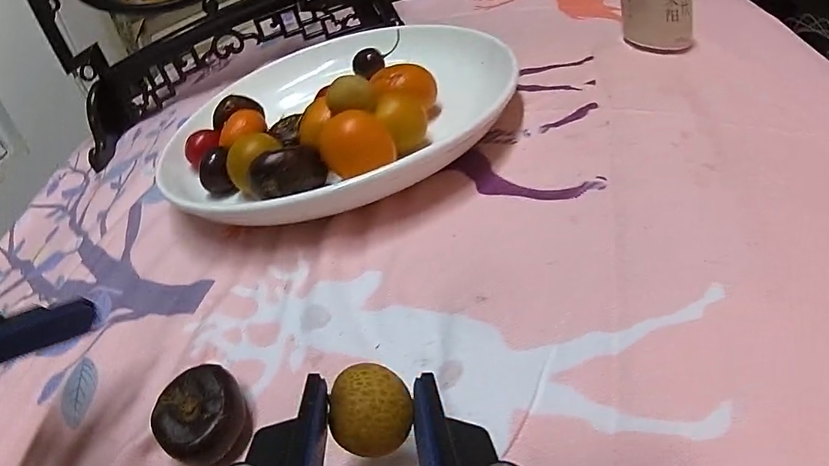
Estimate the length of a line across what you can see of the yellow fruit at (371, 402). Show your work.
True span ≈ 2.5 cm
Opposite edges: (371, 363), (371, 458)
Span in pixels = 458 - 363 = 95 px
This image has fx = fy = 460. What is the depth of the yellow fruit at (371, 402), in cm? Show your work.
Depth = focal length · true span / span in pixels = 460 · 2.5 / 95 = 12.1 cm
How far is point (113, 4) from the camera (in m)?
0.399
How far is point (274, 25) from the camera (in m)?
0.464
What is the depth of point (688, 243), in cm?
16.5
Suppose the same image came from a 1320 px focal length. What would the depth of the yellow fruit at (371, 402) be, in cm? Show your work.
Depth = focal length · true span / span in pixels = 1320 · 2.5 / 95 = 34.7 cm
